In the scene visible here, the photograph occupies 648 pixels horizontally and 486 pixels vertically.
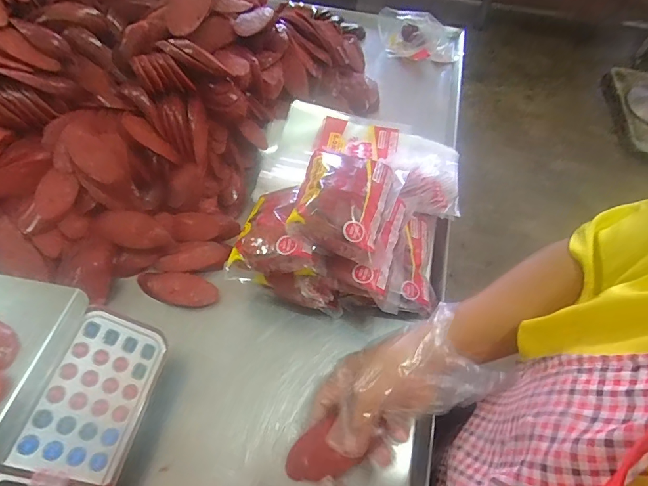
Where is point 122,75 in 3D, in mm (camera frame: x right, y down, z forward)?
(-279, -231, 555)

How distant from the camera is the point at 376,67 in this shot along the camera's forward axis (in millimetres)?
754

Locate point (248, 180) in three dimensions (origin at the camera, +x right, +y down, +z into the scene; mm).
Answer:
(-107, -88, 568)

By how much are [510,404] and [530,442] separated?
0.061 metres

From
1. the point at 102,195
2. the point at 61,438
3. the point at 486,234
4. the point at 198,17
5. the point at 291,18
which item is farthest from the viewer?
the point at 486,234

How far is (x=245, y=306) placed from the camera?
1.529 feet

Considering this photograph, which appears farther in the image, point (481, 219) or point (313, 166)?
point (481, 219)

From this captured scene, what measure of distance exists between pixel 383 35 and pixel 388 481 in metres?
0.780

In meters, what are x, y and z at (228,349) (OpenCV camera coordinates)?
(-0.103, 0.115, 0.431)

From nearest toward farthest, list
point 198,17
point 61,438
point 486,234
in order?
point 61,438, point 198,17, point 486,234

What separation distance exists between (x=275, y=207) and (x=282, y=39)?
0.985ft

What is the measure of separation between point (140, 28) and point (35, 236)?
0.293 m

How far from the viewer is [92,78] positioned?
53.5 centimetres

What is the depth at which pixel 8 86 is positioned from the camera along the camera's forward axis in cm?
48.9

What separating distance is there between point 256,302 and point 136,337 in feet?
0.435

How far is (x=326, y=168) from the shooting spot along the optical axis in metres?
0.420

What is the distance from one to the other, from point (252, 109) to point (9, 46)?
0.300 m

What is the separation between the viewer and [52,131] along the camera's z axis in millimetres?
480

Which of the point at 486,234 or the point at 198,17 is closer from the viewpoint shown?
the point at 198,17

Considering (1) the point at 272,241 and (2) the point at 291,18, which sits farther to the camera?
(2) the point at 291,18

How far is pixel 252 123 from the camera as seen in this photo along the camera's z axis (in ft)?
1.825

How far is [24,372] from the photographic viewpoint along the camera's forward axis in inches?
12.34

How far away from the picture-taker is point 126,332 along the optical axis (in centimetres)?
37.9
